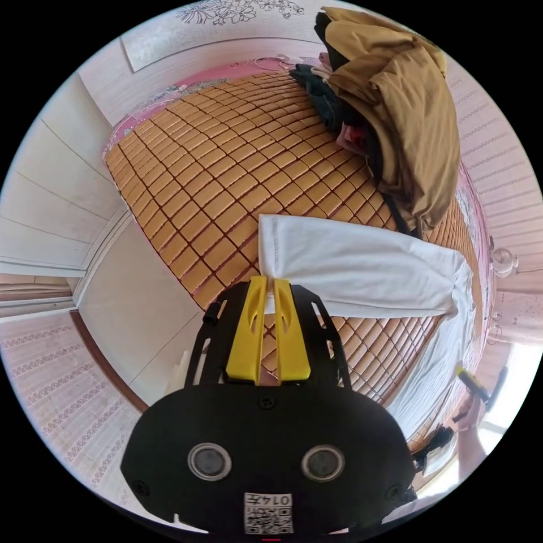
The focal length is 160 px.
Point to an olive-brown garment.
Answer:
[407, 102]

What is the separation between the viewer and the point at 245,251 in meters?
0.20

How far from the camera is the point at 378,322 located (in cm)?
23.7

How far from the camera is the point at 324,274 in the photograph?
0.692 feet

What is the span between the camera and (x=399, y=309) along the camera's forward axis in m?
0.23

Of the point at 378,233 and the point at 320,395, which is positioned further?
the point at 378,233

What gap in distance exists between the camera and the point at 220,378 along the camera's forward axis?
0.185 feet

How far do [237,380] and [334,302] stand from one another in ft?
0.62

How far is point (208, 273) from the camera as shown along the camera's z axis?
196 millimetres

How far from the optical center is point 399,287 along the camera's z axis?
0.23 metres

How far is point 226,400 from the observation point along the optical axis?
0.04 meters

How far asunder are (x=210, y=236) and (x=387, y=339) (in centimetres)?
34.4

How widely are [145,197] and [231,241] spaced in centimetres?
16.6

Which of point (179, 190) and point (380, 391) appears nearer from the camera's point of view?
point (179, 190)

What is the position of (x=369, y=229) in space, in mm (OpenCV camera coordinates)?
(149, -73, 212)

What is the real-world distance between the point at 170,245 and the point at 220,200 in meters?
0.09

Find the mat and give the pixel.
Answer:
(215, 169)

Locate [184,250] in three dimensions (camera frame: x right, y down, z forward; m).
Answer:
(-0.117, -0.035, 0.192)

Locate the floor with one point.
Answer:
(142, 305)

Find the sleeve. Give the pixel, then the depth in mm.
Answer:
(362,266), 219 mm

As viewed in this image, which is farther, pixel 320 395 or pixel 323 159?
pixel 323 159
